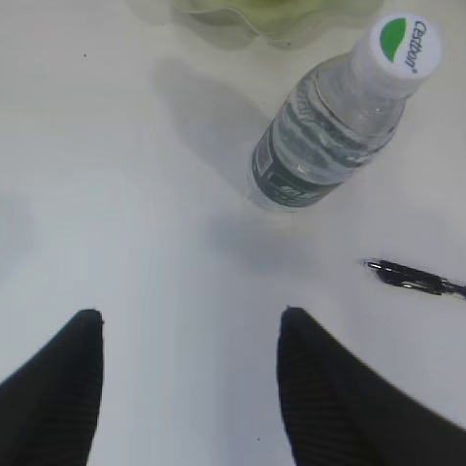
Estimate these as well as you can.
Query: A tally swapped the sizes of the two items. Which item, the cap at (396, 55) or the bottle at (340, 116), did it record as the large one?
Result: The cap
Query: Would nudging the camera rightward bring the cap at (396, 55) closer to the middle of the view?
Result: Yes
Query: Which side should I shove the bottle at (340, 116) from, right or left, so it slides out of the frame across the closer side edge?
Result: Left
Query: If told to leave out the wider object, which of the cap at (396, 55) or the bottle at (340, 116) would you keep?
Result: The cap
